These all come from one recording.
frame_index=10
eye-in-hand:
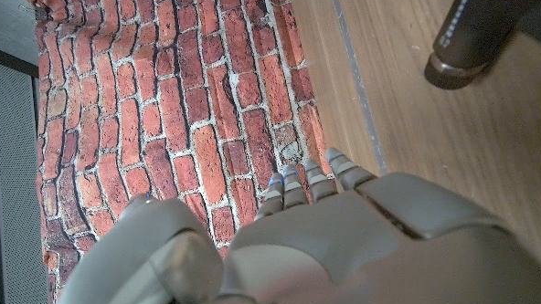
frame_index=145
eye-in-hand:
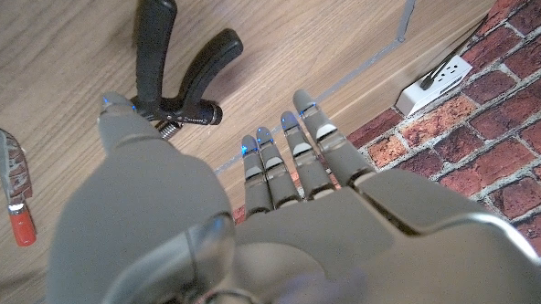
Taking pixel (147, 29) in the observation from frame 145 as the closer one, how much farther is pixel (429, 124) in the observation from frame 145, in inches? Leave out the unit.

15.5

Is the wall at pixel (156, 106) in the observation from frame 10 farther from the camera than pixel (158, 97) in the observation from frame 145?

yes

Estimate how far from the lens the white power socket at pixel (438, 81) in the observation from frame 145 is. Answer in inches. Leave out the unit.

19.0

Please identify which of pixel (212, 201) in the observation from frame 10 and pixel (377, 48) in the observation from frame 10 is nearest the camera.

pixel (377, 48) in the observation from frame 10

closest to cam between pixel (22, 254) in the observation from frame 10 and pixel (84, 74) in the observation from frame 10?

pixel (84, 74) in the observation from frame 10

